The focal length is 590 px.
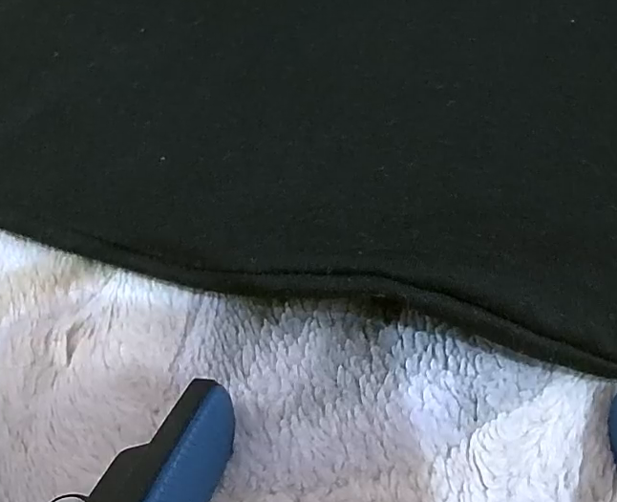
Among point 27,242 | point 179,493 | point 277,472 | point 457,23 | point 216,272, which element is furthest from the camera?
point 457,23

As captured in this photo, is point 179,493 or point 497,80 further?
point 497,80

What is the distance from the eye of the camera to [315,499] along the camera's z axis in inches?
4.12

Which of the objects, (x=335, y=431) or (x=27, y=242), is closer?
(x=335, y=431)

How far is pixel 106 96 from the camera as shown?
18.6cm

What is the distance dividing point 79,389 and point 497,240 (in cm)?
10.0

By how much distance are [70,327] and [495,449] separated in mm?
101

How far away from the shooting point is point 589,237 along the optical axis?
11.8cm

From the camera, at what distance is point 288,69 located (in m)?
0.178

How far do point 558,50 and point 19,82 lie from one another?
7.64 inches

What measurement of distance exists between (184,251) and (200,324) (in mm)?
19

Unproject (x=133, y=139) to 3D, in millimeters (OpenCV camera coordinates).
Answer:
(-54, -33, 170)

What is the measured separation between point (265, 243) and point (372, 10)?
101 millimetres

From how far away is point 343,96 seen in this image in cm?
16.5

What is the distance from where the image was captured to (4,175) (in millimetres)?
170

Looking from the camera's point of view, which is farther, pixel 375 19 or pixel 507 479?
pixel 375 19

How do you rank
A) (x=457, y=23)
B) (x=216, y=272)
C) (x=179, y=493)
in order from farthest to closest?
(x=457, y=23)
(x=216, y=272)
(x=179, y=493)

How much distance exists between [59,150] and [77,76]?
0.041 m

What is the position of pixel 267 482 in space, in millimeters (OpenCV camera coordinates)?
(-9, 44, 108)

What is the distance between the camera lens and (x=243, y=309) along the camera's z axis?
0.440 feet

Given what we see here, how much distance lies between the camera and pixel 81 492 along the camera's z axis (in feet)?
0.362

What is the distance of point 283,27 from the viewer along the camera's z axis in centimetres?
19.4

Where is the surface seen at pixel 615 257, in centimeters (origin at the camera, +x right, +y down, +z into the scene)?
(6.5, 0.2, 11.4)
